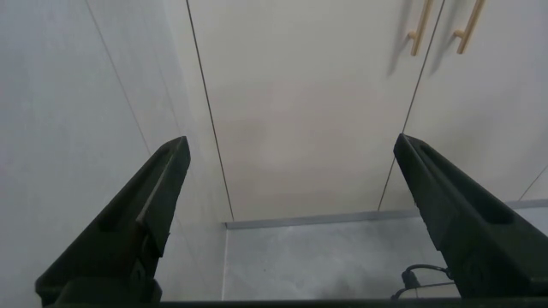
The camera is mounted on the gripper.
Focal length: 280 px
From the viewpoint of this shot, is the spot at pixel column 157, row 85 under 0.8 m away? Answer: yes
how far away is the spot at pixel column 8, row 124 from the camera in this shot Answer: 0.147 m
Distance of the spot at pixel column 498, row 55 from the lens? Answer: 0.500 m
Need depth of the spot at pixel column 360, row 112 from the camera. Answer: 0.559 m
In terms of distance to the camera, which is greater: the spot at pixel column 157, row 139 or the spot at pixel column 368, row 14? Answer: the spot at pixel column 368, row 14
